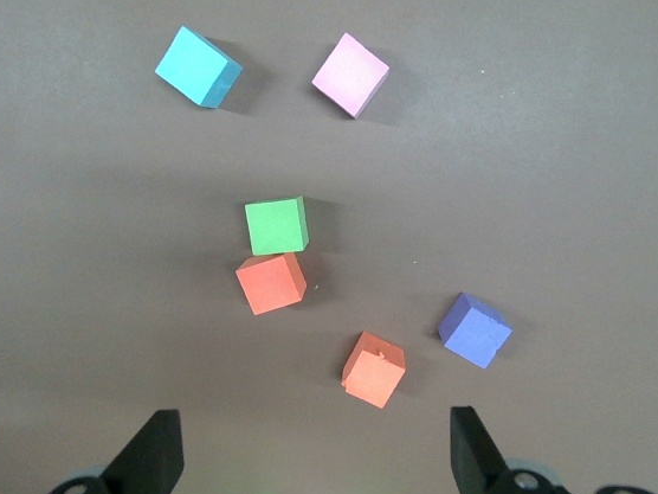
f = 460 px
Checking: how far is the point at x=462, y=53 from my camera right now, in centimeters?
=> 51.7
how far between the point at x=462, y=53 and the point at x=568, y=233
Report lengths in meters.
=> 0.252
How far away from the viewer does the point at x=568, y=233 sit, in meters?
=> 0.550
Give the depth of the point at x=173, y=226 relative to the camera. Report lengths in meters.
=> 0.601
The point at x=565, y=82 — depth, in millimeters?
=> 512
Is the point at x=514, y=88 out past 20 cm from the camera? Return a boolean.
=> true
